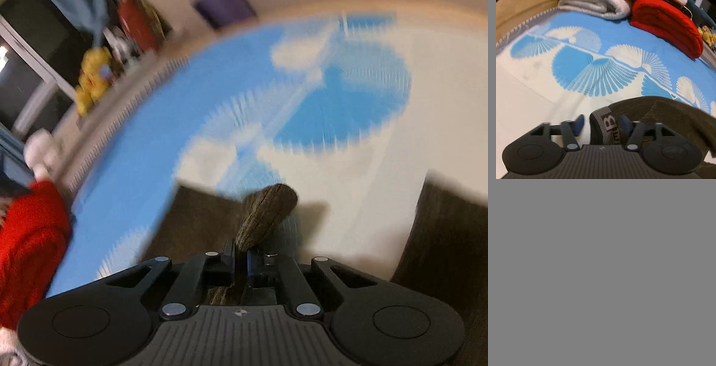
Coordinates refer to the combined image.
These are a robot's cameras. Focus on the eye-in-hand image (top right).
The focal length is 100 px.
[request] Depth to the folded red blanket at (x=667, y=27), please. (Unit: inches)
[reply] 16.6in
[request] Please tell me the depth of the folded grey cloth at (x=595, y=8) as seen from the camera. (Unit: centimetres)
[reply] 45.9cm
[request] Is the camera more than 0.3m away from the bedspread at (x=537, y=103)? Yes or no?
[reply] No
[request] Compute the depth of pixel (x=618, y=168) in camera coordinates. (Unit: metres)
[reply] 0.042m
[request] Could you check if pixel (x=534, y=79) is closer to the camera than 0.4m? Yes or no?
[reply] Yes
